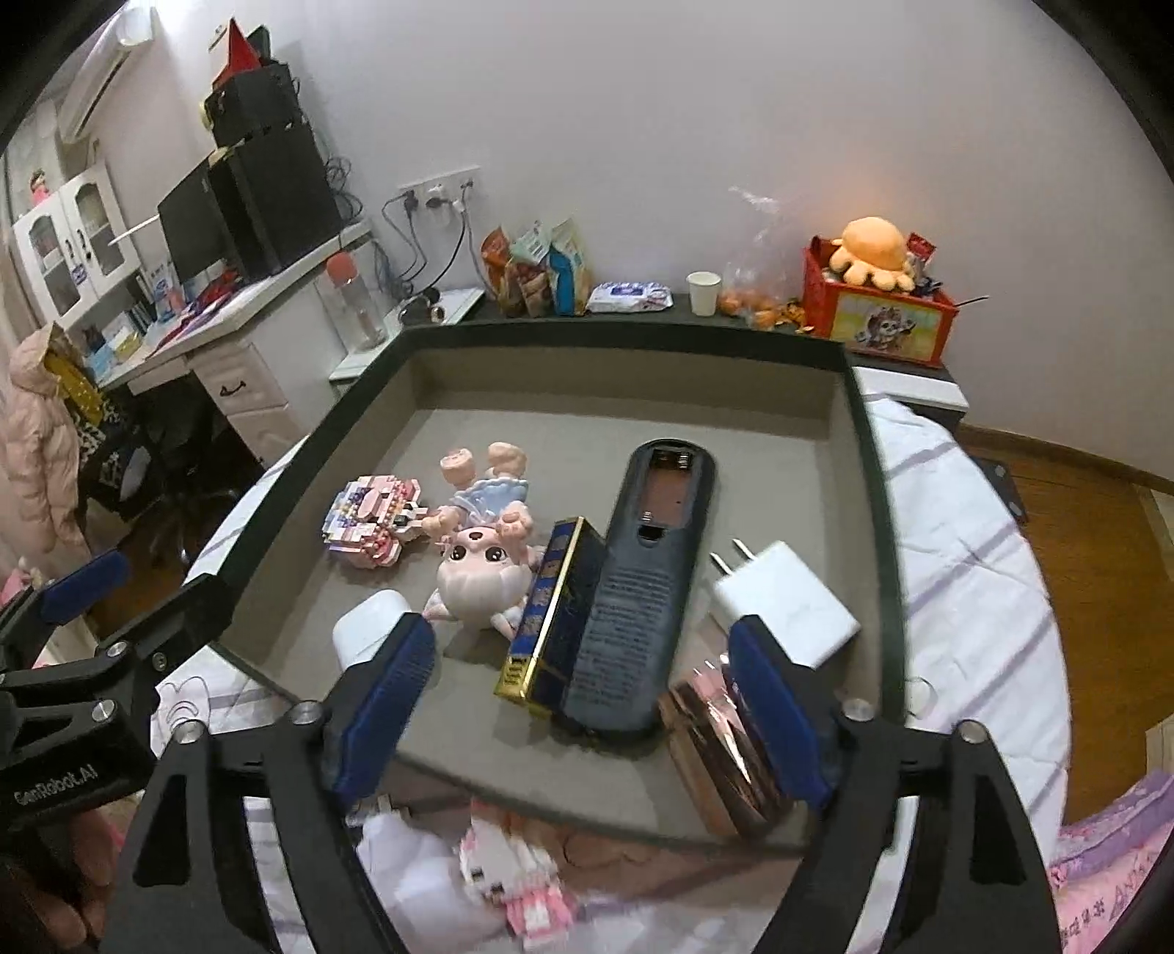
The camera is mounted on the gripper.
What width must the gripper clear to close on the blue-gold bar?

The blue-gold bar: about 2.3 cm.

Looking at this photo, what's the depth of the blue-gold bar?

That's 14.9 cm.

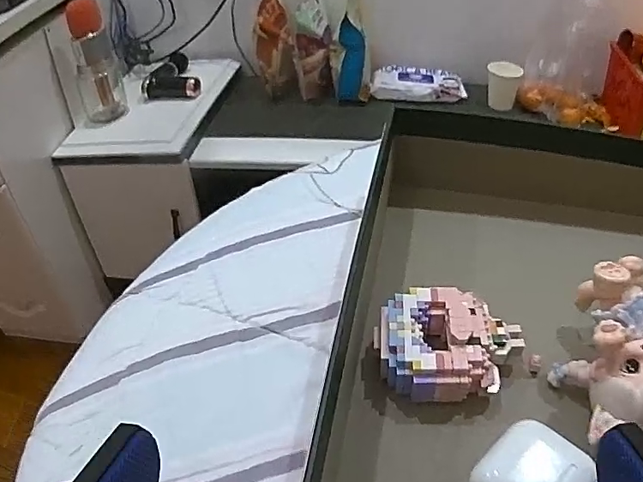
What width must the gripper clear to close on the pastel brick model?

The pastel brick model: about 6.6 cm.

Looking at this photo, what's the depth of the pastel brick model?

That's 22.6 cm.

